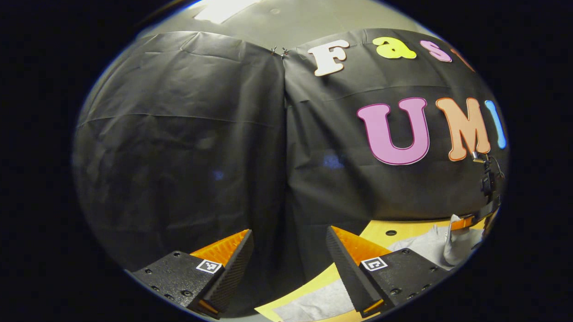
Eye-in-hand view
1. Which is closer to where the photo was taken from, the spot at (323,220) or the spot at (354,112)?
Pretty sure it's the spot at (354,112).
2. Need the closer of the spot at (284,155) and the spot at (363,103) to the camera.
I'd say the spot at (363,103).
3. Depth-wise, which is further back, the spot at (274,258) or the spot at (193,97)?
The spot at (274,258) is more distant.
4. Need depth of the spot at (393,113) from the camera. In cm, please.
It's about 48.7 cm away.
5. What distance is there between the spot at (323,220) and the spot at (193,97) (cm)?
Looks like 85.7 cm.
